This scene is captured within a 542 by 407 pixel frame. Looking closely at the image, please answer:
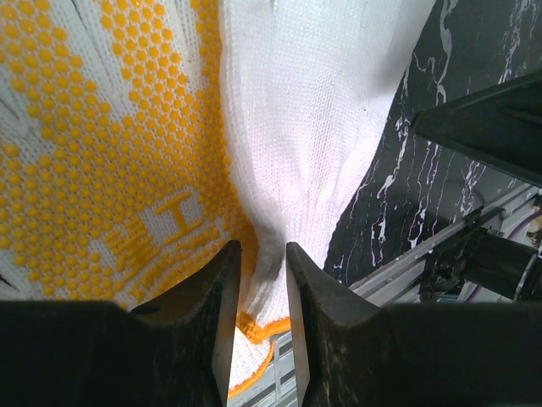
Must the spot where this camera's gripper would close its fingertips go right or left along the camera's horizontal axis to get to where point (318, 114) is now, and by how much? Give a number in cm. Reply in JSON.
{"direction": "right", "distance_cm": 2.7}

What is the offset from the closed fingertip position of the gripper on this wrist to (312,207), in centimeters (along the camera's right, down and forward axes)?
(2.5, -1.8, 2.3)

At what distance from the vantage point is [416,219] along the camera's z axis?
29.2 centimetres

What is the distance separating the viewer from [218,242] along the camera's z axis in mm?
149

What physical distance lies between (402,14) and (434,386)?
0.664 ft

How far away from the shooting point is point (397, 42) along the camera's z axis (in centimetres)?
18.4

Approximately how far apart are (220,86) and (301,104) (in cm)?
4.4

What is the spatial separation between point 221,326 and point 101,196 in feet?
0.199

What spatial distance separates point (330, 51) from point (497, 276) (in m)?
0.337

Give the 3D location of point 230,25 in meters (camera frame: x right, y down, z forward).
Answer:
(-0.012, -0.062, 0.113)

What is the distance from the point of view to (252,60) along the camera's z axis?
12.6cm

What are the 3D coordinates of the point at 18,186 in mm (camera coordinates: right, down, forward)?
(-71, -6, 95)

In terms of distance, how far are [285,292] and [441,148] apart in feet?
0.665

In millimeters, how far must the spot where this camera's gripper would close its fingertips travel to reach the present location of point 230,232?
16

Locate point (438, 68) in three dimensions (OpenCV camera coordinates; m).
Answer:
(0.124, -0.099, 0.235)

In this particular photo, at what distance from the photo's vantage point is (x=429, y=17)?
208 millimetres

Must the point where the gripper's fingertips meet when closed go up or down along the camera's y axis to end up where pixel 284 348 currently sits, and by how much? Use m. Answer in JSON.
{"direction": "down", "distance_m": 0.077}

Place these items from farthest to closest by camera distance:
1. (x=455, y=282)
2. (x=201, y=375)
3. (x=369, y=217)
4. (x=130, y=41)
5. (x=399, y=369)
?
1. (x=455, y=282)
2. (x=369, y=217)
3. (x=130, y=41)
4. (x=201, y=375)
5. (x=399, y=369)

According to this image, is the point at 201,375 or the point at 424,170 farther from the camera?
the point at 424,170

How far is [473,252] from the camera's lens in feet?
1.237

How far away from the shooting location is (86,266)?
114mm

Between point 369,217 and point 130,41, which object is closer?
point 130,41

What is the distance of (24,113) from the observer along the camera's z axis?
9.0 centimetres

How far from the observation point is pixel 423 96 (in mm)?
234

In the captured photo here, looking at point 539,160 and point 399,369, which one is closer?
point 399,369

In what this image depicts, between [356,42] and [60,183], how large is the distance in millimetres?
144

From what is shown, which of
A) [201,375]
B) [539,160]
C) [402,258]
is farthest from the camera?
[402,258]
